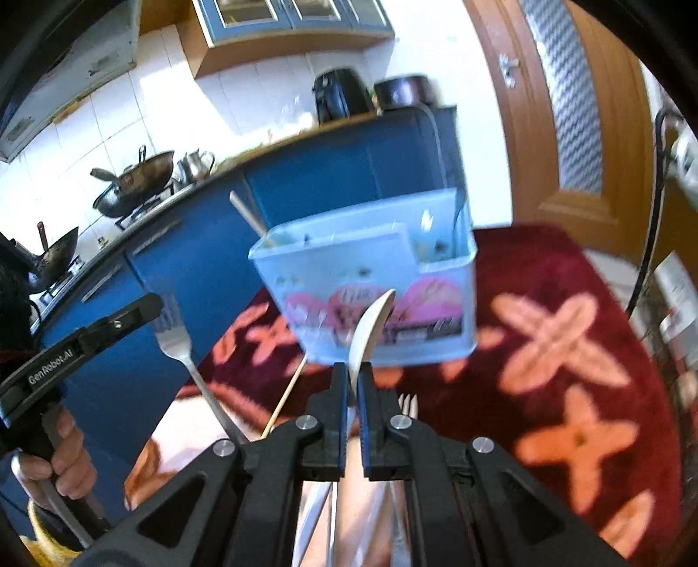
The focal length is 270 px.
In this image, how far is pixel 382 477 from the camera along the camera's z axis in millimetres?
64

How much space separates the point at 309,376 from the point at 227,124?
3.998ft

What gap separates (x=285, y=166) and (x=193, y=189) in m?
0.28

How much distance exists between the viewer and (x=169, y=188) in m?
0.71

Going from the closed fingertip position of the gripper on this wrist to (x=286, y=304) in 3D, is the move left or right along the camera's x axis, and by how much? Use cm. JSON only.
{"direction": "left", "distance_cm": 6.2}

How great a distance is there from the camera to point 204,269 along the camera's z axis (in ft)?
2.11

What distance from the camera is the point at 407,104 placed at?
1071 mm

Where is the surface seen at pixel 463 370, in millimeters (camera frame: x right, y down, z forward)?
(105, 64, 227)

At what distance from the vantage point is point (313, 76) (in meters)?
1.07

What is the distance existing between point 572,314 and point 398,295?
20.9cm

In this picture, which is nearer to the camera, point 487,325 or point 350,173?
point 487,325

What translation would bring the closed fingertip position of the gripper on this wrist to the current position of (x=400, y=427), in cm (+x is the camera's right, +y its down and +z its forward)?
(1.4, 0.1, -5.7)

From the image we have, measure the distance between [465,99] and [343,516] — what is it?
167.7cm

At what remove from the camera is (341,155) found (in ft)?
2.68

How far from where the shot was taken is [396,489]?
0.15 m

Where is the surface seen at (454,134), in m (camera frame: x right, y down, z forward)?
(0.589, -0.952, 1.211)

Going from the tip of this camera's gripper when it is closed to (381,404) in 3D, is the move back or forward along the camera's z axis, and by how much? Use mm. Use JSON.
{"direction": "back", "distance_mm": 43}

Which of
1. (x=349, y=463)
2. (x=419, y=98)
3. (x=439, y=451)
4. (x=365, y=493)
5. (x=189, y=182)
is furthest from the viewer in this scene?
(x=419, y=98)

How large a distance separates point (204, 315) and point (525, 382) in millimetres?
746

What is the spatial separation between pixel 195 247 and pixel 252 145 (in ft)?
2.20

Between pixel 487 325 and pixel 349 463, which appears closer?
pixel 349 463

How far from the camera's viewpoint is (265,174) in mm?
673

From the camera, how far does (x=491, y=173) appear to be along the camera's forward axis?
4.111ft

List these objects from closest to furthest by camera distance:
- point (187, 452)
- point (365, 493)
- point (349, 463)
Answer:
point (365, 493) → point (349, 463) → point (187, 452)

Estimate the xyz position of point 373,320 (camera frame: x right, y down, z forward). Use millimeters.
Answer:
(12, 9, 132)

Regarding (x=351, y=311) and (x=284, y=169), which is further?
(x=284, y=169)

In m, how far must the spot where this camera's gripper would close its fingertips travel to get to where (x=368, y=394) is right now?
0.04
